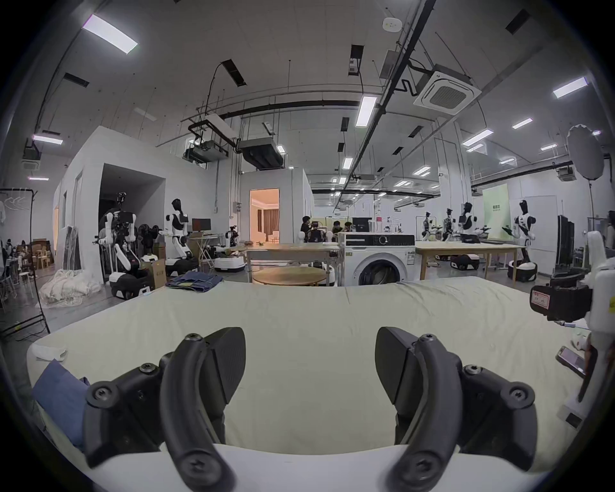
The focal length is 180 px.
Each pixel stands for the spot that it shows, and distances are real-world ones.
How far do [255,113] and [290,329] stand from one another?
282.66 inches

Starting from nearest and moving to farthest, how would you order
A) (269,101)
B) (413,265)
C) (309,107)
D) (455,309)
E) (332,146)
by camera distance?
1. (455,309)
2. (413,265)
3. (269,101)
4. (309,107)
5. (332,146)

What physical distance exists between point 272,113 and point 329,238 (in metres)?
5.614

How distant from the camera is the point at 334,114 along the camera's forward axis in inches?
222.01

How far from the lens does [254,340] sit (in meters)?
0.444

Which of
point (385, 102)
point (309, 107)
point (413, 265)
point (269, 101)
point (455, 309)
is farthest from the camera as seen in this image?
point (309, 107)

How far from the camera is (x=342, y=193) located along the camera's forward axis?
771.9cm

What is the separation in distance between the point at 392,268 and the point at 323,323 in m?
1.014

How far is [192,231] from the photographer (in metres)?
4.535

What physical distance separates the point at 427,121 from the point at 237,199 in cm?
797.6

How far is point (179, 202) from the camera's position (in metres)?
3.002

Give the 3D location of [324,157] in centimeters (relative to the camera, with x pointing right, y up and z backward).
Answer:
(79.0, 425.7, -803.0)

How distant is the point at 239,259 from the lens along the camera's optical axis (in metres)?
3.797

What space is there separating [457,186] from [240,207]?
7987mm

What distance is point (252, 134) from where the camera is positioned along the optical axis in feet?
21.606

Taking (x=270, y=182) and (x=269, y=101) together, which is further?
(x=270, y=182)

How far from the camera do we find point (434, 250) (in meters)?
1.255

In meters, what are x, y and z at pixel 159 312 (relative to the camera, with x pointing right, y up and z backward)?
(-0.553, -0.245, -0.508)

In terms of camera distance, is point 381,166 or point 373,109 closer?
point 373,109

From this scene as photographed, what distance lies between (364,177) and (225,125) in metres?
6.344

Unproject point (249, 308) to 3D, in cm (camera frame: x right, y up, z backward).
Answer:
(-22.6, -23.9, -65.8)

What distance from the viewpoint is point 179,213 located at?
300.7 cm

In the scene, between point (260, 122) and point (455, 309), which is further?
point (260, 122)
